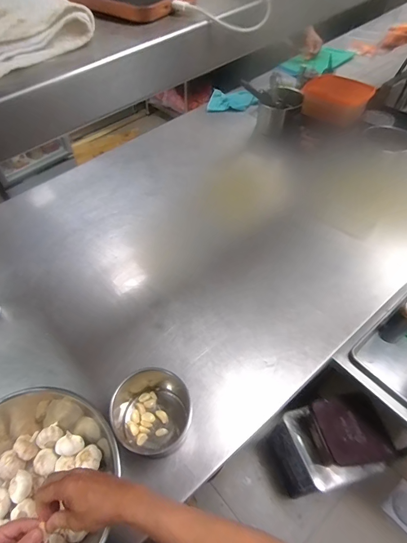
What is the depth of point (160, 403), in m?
0.63
